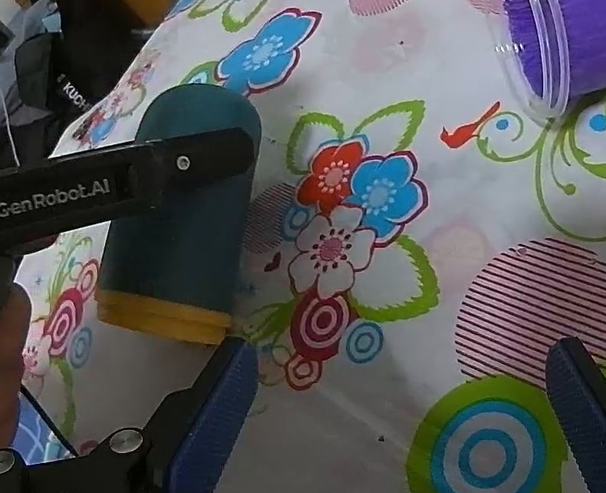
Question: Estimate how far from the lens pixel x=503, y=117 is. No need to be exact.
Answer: Estimated at 18 cm.

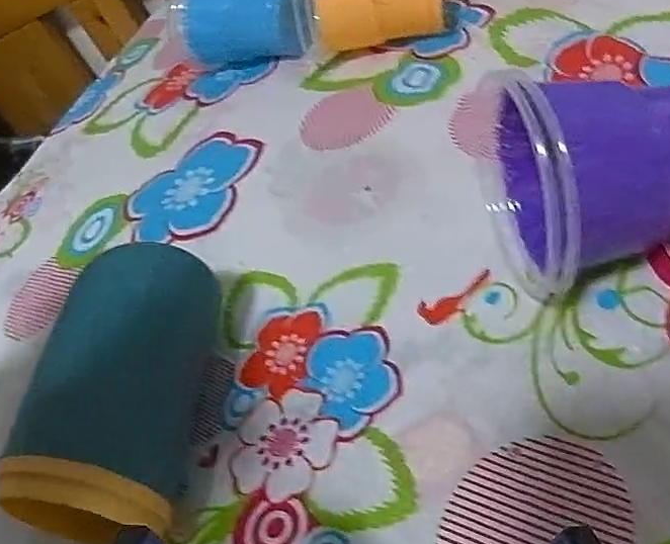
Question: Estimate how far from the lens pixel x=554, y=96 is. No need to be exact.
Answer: Estimated at 17 cm.

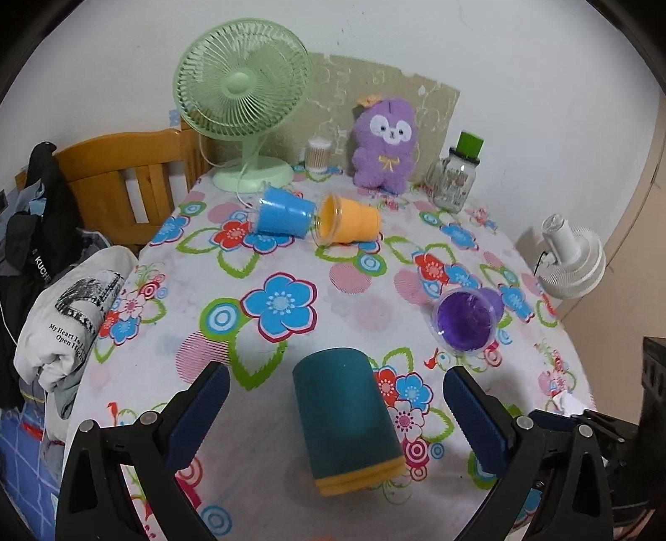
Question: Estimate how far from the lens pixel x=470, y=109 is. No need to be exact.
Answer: Estimated at 49 cm.

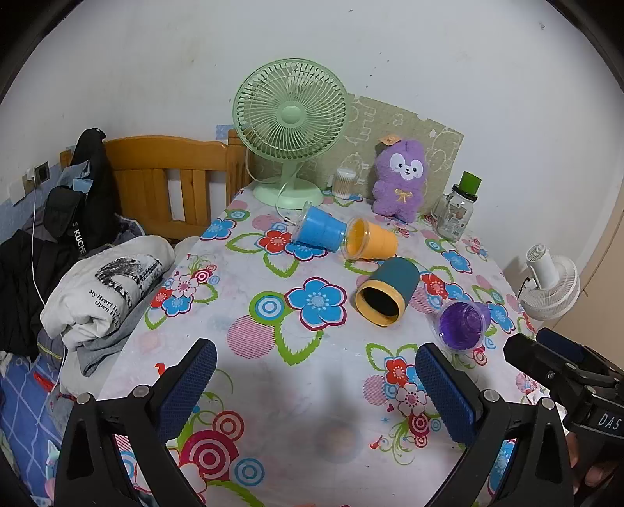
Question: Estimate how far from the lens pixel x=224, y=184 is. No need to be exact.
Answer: Estimated at 66 cm.

